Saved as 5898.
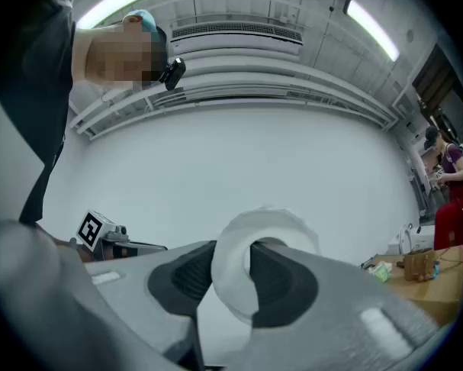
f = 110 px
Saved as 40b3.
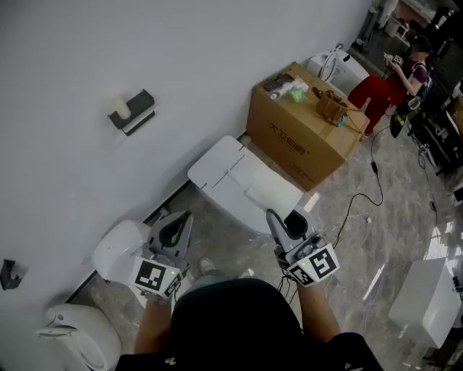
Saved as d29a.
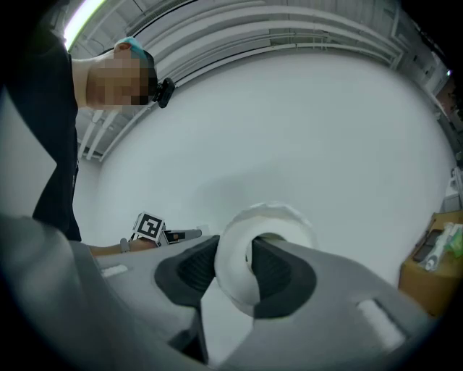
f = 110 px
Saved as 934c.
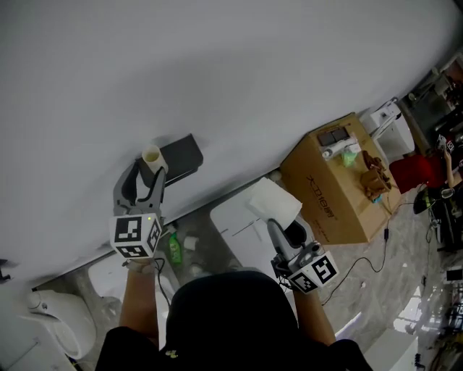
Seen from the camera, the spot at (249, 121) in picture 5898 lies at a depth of 1153 mm.
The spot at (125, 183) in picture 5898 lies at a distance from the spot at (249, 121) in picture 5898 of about 1391 mm.
